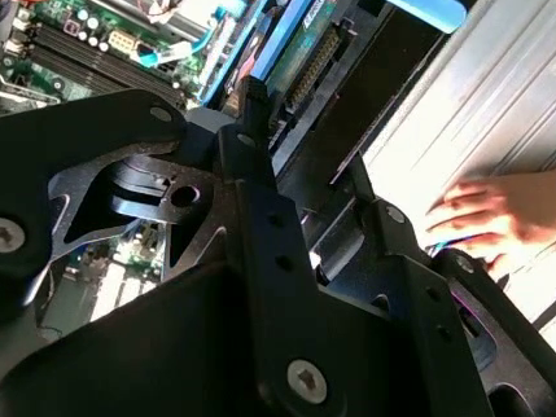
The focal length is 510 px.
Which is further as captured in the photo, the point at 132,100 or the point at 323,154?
the point at 323,154

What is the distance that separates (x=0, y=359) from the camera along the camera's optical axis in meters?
0.064

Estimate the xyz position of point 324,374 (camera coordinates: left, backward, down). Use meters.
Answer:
(-0.006, -0.069, 0.022)

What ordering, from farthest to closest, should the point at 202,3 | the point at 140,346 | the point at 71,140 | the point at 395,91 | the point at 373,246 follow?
the point at 202,3 > the point at 395,91 > the point at 373,246 > the point at 71,140 > the point at 140,346

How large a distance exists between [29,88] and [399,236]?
1.333 ft

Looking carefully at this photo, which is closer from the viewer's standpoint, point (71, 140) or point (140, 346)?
point (140, 346)

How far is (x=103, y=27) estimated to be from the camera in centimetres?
40.3

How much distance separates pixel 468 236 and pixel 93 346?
0.485 m

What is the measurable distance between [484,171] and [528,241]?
8.0 cm

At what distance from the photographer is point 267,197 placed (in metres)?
0.098

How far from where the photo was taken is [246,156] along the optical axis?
11.5cm

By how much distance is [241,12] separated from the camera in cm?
24.5

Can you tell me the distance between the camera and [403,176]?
519 mm

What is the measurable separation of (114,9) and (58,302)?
10.15 inches

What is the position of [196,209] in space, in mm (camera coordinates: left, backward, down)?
(19, -117, 0)

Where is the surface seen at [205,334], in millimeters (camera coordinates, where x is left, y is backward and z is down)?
(10, -74, 18)

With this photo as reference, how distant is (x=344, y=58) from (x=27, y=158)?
0.087 meters

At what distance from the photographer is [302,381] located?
0.220 feet

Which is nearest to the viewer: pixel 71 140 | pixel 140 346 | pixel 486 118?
pixel 140 346

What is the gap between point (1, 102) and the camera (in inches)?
17.03

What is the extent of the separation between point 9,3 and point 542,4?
43.7 centimetres

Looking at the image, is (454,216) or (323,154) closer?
(323,154)

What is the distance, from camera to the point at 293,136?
149mm
